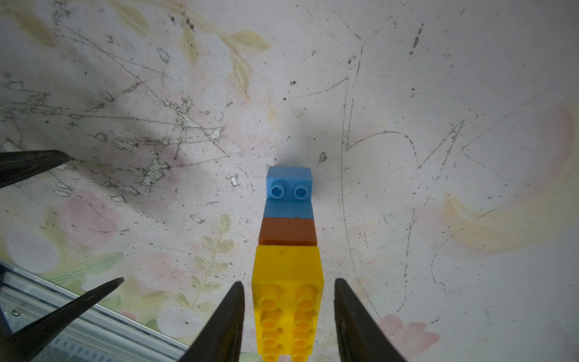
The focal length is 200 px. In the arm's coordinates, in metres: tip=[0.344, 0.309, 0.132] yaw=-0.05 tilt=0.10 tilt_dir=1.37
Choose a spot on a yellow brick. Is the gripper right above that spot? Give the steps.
Yellow brick: at (288, 269)
Spot straight below the gripper: (288, 293)
Error right in the picture ≈ -0.001 m
Error up in the picture ≈ 0.011 m
Picture right, in the arm's axes = (cos(yaw), sin(yaw)) = (cos(-0.05), sin(-0.05)) = (0.999, -0.050)
Picture up, in the arm's axes = (-sin(yaw), cos(yaw)) = (0.050, 0.999)
Move = error right × picture right + error up × picture up = -0.001 × (0.999, -0.050) + 0.011 × (0.050, 0.999) = (0.000, 0.011) m
Goal = tip + move = (0.344, 0.309) + (0.000, 0.011) = (0.344, 0.320) m
Distance to move = √(0.000² + 0.011²) = 0.011 m
Lined up (within 0.02 m)? 0.011 < 0.02, so yes
